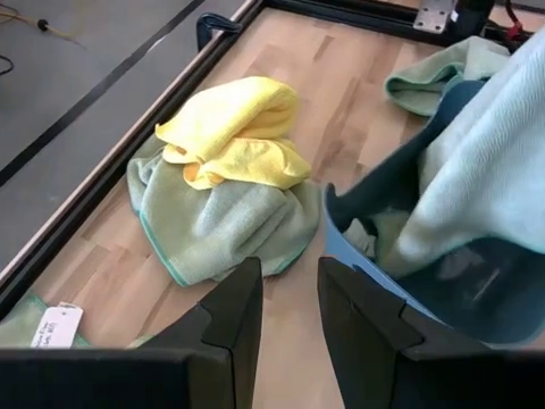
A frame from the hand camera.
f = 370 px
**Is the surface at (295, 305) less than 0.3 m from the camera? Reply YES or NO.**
NO

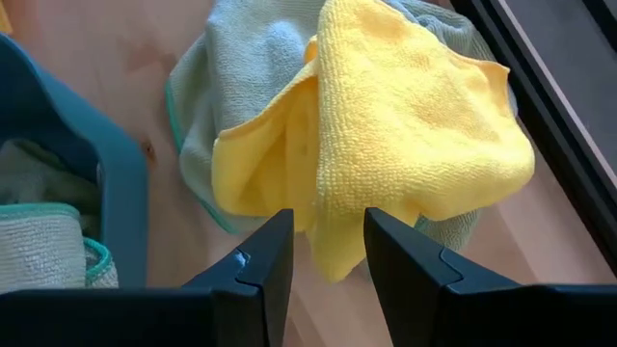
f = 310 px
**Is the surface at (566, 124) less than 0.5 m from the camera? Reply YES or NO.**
YES

